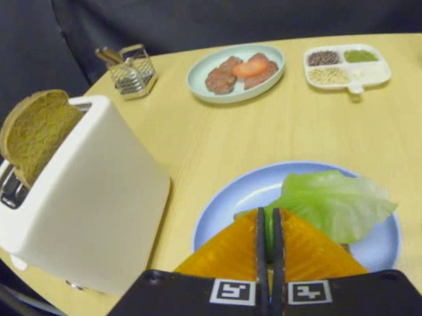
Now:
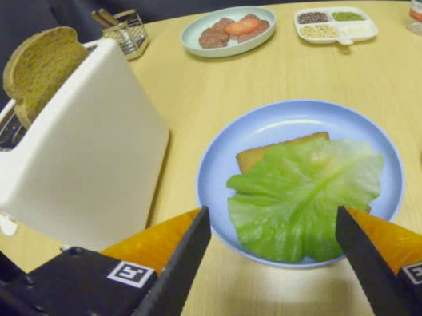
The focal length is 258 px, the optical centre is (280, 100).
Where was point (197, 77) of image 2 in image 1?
[201, 125]
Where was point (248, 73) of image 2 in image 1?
[253, 121]
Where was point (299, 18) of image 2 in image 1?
[309, 59]
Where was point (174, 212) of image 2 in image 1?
[172, 261]
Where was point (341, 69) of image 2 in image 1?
[350, 120]
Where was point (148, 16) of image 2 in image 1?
[157, 49]
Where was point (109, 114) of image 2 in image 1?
[105, 180]
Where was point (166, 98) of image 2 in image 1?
[170, 145]
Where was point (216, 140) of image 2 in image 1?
[215, 199]
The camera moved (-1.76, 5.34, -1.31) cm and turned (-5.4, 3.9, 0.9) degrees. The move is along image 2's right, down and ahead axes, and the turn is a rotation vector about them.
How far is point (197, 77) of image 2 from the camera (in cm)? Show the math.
In image 1: (201, 125)
Lens distortion: too large to triangulate
Depth ≈ 42.2 cm
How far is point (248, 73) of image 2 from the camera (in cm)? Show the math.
In image 1: (253, 121)
Lens distortion: too large to triangulate
Depth ≈ 42.0 cm
